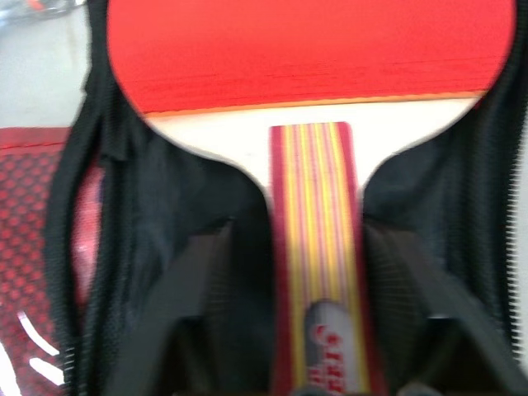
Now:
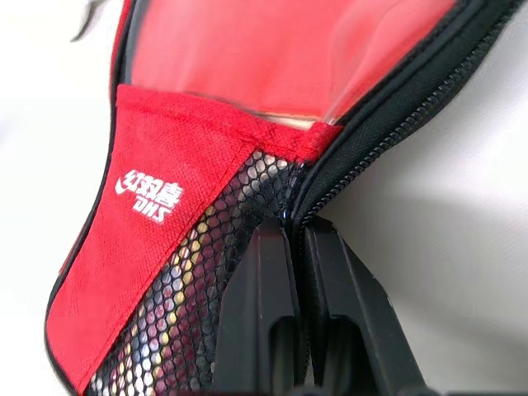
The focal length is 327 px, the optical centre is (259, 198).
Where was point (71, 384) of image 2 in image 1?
out of view
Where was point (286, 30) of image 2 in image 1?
[344, 29]
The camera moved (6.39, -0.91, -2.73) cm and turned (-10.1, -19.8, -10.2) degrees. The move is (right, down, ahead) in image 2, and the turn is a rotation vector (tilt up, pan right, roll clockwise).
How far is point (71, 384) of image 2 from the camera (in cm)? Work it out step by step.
Same point in image 1: out of view, so can't triangulate
Estimated depth: about 12.3 cm
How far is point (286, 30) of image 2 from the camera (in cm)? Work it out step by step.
Same point in image 1: (344, 29)
Lens distortion: small
Without the rotation = (344, 29) rotated by (10.1, 19.8, 10.2) degrees = (553, -63)
Shift in x = 553 - 286 = 267 px
Pixels from centre = 553 - 259 = 294 px
Depth = (focal length * move right - pixels from centre * move ahead) / shift = (327 * 6.39 - 294 * (-2.73)) / 267 = (2089.53 - (-802.62)) / 267 = 2892.15 / 267 = 10.8 cm
